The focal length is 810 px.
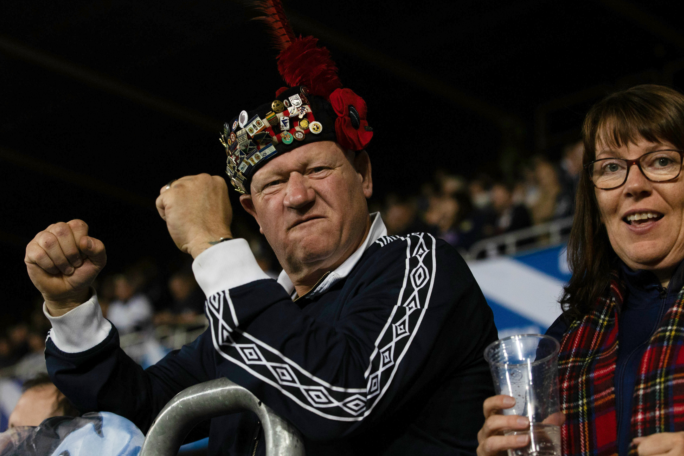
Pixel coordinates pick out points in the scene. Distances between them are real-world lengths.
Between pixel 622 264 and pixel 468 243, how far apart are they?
18.7ft

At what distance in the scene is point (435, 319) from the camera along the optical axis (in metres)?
1.43

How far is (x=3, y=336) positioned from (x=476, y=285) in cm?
1237

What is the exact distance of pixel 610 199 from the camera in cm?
151

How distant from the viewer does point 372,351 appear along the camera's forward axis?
4.41 ft

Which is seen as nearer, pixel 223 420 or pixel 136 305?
pixel 223 420

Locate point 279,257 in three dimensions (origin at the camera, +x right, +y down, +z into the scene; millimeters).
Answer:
(-143, 68, 1870)

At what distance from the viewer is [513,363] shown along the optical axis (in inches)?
48.2

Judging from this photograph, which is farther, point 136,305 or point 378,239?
point 136,305

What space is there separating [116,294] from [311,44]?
8.65 m

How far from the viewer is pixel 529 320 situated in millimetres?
5635

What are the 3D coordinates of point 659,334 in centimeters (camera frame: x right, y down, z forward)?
(52, 18, 135)

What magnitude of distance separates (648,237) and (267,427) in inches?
29.7

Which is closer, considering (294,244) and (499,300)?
(294,244)

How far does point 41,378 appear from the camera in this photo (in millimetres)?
2521

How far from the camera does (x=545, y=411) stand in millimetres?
1188

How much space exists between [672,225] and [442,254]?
16.4 inches

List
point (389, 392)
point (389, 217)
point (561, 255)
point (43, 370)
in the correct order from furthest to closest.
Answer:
point (389, 217), point (561, 255), point (43, 370), point (389, 392)

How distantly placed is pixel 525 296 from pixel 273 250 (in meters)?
4.08

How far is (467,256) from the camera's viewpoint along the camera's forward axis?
7097 millimetres

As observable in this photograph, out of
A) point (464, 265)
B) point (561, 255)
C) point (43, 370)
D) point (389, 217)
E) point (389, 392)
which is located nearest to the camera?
point (389, 392)

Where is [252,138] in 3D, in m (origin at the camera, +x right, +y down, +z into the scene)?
(-0.20, -0.20, 1.84)

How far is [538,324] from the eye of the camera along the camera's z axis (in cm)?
555
